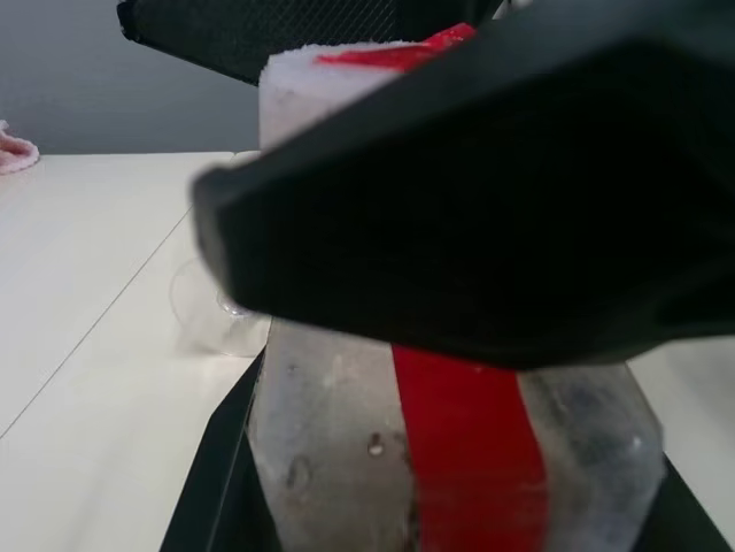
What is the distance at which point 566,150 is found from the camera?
45 mm

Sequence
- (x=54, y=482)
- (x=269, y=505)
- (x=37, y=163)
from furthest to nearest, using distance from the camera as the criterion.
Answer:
(x=37, y=163), (x=54, y=482), (x=269, y=505)

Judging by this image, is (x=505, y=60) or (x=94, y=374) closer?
(x=505, y=60)

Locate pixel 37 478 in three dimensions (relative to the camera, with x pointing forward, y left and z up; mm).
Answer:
(206, 153, -94)

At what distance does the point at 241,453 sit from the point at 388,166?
0.146 feet

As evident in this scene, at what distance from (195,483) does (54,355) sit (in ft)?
0.903

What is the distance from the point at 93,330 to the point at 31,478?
10.6 cm

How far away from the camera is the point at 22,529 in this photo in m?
0.187

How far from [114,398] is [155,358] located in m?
0.032

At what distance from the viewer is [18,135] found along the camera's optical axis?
2.191ft

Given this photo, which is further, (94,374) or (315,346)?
(94,374)

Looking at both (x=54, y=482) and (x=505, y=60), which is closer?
(x=505, y=60)

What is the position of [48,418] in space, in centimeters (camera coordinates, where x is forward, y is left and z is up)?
(23.5, 16.8, -7.5)

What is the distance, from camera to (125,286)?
334 millimetres

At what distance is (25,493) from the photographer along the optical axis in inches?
7.87

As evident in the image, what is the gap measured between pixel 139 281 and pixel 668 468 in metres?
0.349

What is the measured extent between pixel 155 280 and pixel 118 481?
0.169 metres

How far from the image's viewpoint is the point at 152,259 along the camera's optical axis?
36.4 cm

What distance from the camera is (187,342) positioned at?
0.913ft

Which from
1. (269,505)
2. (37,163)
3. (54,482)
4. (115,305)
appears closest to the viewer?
(269,505)

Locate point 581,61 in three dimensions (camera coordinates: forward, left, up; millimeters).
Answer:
(42, -20, 20)

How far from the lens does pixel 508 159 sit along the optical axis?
3.9 centimetres

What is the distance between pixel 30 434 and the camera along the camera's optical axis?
22.7 centimetres
